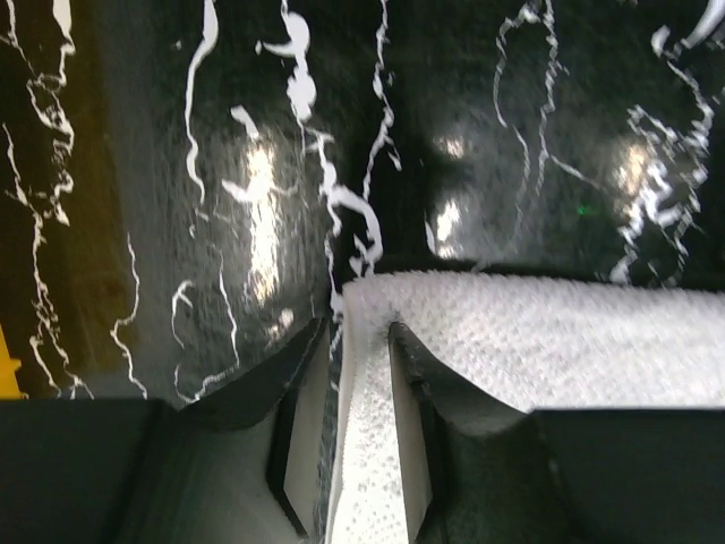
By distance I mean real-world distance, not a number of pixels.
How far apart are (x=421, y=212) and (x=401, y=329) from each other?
0.040 m

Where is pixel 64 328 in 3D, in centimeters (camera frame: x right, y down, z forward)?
(-11.4, 2.0, 16.6)

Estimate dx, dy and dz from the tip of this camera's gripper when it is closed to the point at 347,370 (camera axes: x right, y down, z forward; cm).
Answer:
(-0.4, 1.5, 1.0)

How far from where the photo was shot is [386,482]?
0.180 m

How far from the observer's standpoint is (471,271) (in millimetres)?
153

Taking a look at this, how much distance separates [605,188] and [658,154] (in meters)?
0.018

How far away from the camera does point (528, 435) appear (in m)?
0.035

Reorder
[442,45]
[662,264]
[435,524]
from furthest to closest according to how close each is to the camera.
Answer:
[662,264] → [442,45] → [435,524]

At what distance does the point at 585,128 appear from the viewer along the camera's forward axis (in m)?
0.134

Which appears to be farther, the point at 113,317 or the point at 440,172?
the point at 113,317

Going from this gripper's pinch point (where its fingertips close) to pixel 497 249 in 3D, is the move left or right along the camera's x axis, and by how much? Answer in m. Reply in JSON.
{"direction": "right", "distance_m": 0.047}

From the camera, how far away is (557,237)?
147 millimetres

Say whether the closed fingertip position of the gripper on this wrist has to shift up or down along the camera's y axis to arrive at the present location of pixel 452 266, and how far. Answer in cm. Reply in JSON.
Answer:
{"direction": "up", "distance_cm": 2.2}

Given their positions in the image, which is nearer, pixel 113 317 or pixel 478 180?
pixel 478 180

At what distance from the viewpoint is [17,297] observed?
0.162 metres

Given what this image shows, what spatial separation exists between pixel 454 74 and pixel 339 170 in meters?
0.045

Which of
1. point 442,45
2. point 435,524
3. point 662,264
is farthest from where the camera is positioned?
point 662,264

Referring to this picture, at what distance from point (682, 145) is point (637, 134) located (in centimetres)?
1.5

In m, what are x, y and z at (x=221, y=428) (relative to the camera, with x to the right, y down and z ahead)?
(-0.014, 0.015, 0.043)

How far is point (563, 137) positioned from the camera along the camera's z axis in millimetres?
135

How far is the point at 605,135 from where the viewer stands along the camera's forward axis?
13.4cm

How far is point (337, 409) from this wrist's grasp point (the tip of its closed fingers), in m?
0.044

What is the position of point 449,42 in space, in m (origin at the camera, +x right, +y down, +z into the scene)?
(0.024, -0.067, 0.126)

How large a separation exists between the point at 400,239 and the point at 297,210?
3.6 cm

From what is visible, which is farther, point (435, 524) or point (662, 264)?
point (662, 264)

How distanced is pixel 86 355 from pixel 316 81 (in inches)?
5.34

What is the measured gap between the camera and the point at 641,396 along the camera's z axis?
6.23 inches
